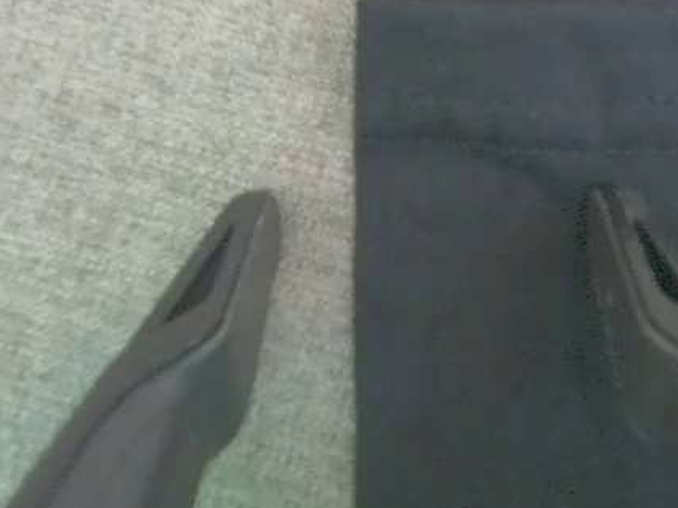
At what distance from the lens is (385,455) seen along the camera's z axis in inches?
4.15

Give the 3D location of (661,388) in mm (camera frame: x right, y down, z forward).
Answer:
(33, 14, 82)

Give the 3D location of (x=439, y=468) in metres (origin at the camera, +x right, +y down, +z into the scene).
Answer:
(0.013, 0.027, 0.105)

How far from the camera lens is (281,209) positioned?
108 mm

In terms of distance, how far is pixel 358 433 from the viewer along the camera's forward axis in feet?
0.348

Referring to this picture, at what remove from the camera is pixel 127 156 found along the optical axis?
0.110m

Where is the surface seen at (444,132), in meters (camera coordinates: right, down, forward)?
(0.014, -0.017, 0.107)

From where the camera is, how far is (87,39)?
0.111 m

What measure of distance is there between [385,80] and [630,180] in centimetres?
3.6

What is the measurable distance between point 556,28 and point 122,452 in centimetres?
7.6

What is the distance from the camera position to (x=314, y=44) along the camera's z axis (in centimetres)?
10.8

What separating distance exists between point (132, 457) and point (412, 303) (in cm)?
4.4

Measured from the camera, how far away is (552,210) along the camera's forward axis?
0.347 feet

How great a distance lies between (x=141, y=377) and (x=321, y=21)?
54 millimetres

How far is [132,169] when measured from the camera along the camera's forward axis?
10.9 centimetres

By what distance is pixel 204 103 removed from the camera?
10.9 centimetres

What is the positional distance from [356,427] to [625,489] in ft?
0.115
